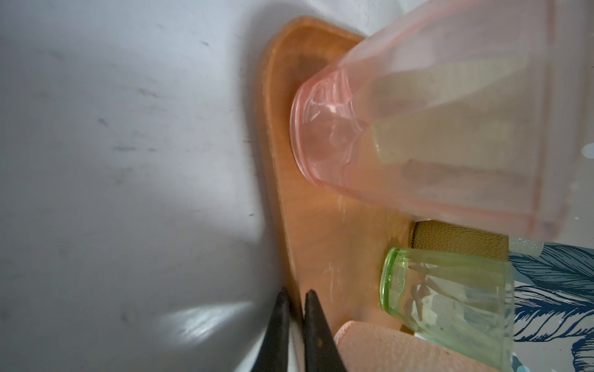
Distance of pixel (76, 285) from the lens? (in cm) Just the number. 4.8
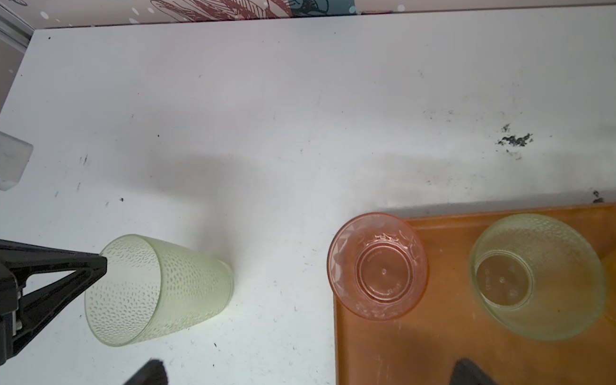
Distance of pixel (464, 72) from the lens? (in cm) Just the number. 33.3
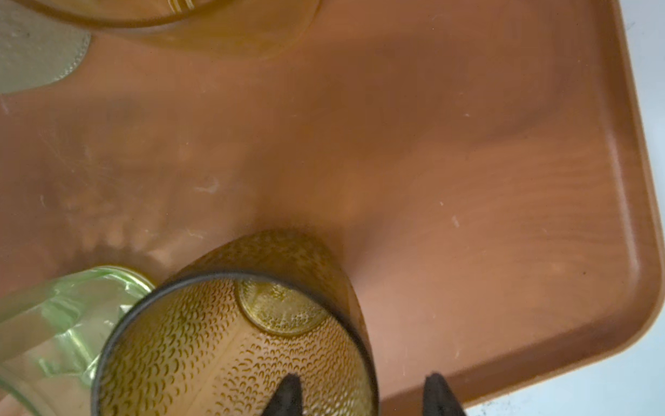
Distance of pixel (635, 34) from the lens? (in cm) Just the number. 14.9
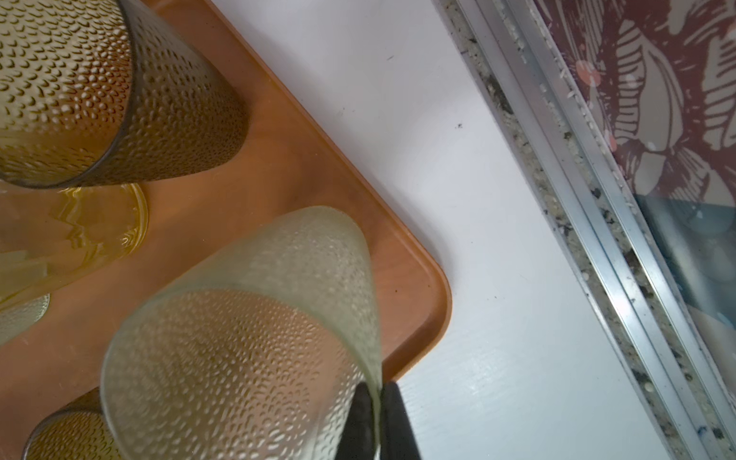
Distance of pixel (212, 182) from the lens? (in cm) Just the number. 21.0
